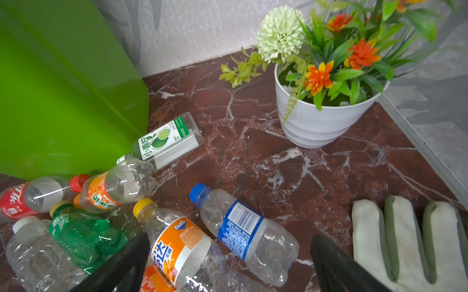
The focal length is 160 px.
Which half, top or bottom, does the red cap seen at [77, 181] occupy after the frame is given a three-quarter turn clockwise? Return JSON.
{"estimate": "bottom"}
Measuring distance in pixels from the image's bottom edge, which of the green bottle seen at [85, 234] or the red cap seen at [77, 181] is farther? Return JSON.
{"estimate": "the red cap"}
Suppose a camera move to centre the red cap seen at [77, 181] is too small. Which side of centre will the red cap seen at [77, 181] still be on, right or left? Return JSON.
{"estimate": "left"}
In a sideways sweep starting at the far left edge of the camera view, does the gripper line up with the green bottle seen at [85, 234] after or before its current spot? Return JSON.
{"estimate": "before"}
